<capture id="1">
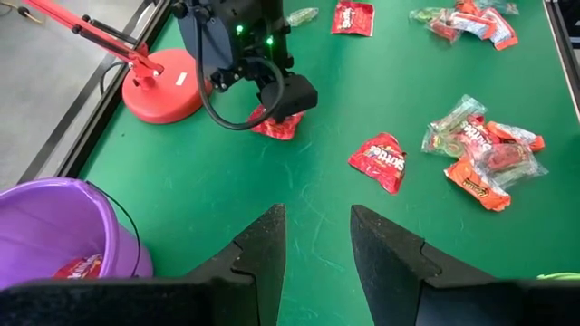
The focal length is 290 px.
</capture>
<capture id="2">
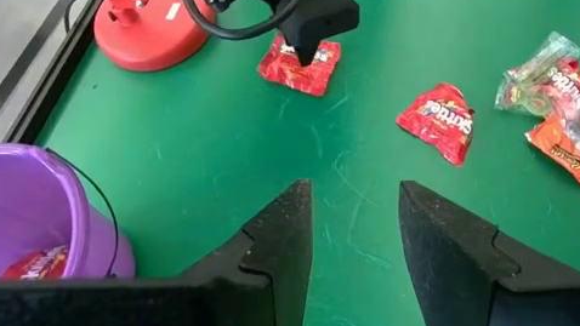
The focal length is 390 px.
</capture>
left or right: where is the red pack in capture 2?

Right

